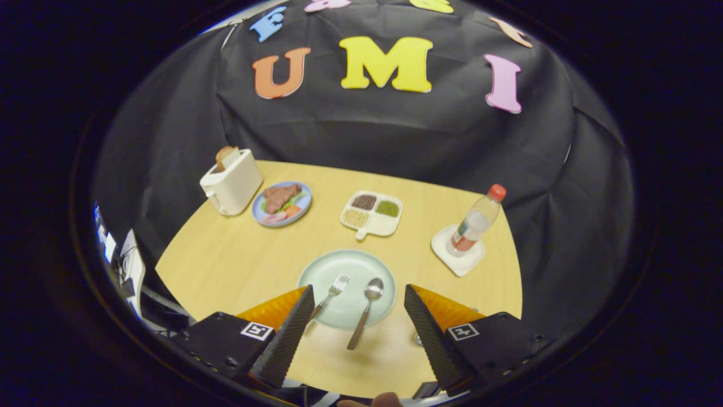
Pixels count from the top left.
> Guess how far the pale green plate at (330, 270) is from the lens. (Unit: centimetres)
Roughly 35.0 centimetres from the viewpoint.
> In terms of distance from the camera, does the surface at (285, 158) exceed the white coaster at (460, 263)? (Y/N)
Y
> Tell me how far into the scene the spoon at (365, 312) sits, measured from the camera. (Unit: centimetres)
The camera is 27.0 centimetres from the spoon at (365, 312).
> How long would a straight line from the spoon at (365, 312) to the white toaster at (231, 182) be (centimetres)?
About 50.9 centimetres apart.
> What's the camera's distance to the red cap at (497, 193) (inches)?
10.3 inches.
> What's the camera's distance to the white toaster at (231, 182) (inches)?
16.3 inches.
